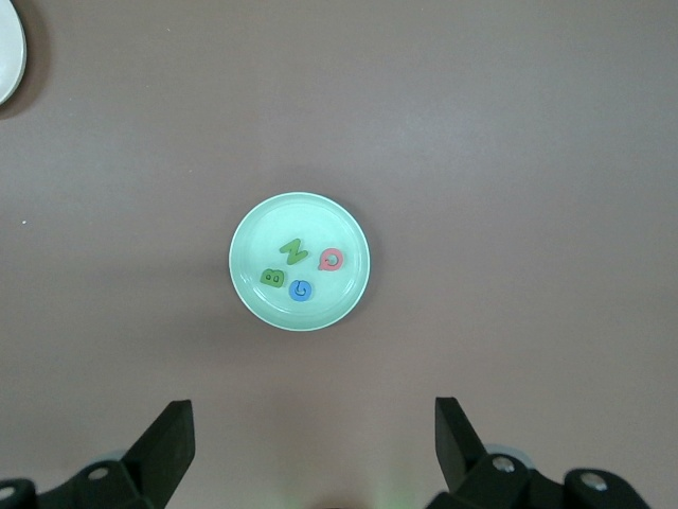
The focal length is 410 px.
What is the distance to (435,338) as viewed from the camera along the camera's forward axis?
2.011 ft

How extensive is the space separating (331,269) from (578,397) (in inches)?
16.75

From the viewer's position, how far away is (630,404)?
24.37 inches

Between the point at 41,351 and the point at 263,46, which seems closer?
the point at 263,46

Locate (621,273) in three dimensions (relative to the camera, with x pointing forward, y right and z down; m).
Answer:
(0.589, 0.406, 0.024)

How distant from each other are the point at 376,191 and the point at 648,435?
22.14 inches

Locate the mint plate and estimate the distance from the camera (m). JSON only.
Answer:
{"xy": [307, 218], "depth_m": 0.588}

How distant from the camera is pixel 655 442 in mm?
627

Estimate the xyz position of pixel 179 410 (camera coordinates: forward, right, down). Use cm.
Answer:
(13.8, -5.5, 5.2)

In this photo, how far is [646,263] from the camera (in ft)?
1.920

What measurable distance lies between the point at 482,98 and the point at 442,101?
0.055 meters

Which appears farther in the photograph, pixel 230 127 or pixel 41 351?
pixel 41 351

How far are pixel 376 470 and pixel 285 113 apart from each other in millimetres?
561

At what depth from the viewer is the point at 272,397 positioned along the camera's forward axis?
0.635 meters

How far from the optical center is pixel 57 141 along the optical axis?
1.924ft

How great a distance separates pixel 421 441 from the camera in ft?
2.097

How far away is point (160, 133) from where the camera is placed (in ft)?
1.902

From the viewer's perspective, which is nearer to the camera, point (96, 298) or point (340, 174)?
point (340, 174)
